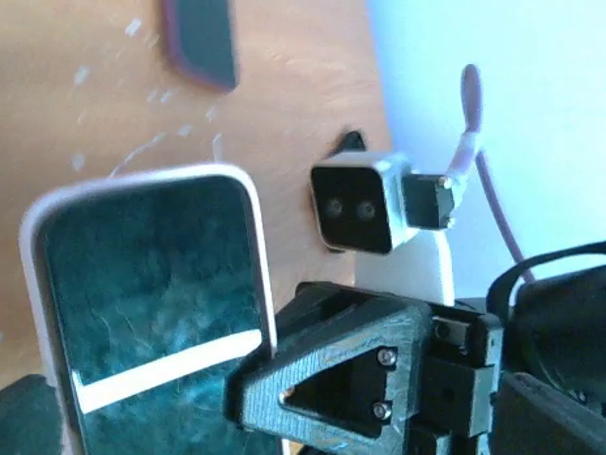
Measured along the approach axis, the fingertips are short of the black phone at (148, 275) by 5.5 centimeters.
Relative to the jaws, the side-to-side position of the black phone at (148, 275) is 3.6 centimeters to the left.
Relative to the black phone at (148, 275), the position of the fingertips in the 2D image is lower.
